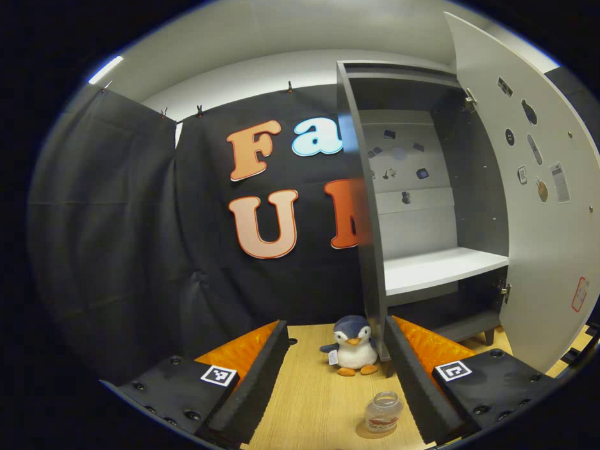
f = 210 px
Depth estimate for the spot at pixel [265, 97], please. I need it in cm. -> 93.9 cm
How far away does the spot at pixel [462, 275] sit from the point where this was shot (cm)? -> 34.5 cm
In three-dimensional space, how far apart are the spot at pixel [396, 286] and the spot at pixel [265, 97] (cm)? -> 117.2 cm
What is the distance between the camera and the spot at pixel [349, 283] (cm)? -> 87.3 cm
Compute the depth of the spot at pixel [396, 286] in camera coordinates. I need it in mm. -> 374 mm
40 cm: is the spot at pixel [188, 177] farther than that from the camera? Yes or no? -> yes
